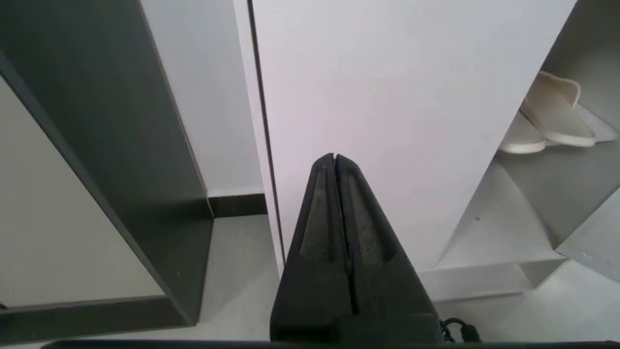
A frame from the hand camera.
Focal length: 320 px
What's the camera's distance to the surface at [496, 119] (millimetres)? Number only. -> 321
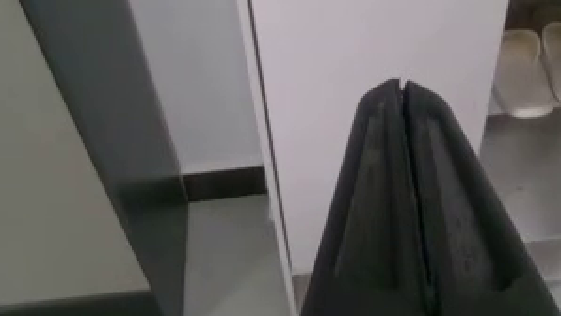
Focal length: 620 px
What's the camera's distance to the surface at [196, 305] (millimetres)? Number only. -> 1099
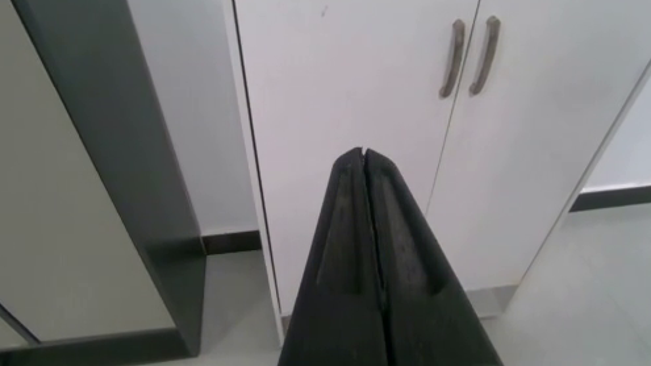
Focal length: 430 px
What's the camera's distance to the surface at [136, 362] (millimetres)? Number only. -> 948
